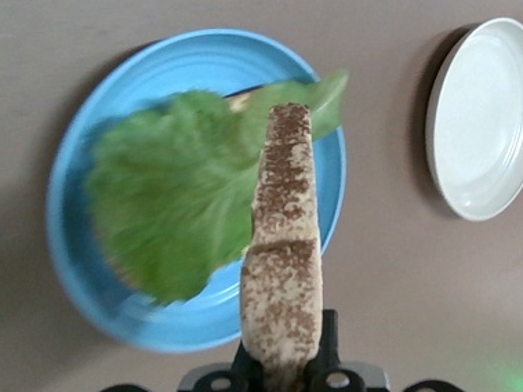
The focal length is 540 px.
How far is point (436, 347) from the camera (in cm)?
56.9
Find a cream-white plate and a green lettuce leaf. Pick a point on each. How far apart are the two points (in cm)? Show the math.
Cream-white plate: pixel (486, 109), depth ~ 55.4 cm
Green lettuce leaf: pixel (171, 181), depth ~ 29.7 cm
Difference in the image plane ~ 25.7 cm
Depth difference = 55.4 - 29.7 = 25.7 cm
Total distance = sqrt(difference in the image plane**2 + depth difference**2) = sqrt(25.7**2 + 25.7**2) = 36.3 cm
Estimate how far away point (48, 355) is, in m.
0.302
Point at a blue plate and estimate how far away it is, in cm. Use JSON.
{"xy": [227, 61], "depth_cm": 33.8}
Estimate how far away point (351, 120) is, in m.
0.434
